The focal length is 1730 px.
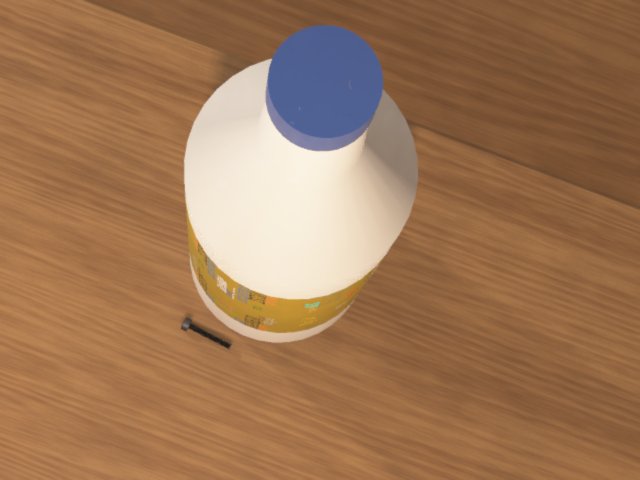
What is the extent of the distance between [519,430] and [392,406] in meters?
0.06

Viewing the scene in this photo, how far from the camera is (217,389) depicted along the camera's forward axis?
0.73m

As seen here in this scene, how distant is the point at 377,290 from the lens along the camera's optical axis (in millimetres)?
743

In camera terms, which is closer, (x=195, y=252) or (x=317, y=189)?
(x=317, y=189)

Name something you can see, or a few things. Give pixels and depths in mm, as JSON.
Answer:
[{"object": "bolt", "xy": [202, 332], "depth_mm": 731}]

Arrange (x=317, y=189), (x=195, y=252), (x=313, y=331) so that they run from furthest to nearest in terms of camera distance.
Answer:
(x=313, y=331) → (x=195, y=252) → (x=317, y=189)

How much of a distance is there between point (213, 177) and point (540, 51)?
4.028ft

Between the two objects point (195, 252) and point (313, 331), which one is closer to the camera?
point (195, 252)

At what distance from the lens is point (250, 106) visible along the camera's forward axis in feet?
1.71

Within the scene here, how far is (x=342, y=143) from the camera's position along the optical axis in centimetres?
45.4

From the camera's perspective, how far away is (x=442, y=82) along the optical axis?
1714 millimetres

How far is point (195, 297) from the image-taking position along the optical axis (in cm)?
73.7

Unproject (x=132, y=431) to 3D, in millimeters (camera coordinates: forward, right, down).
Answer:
(726, -79, 81)

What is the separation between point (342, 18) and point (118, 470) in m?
1.05

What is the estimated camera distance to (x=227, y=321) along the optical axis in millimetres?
719

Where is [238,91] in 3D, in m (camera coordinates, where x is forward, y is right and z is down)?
(0.541, -0.026, -0.047)

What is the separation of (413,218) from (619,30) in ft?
3.41

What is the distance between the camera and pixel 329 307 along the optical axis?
2.091 feet
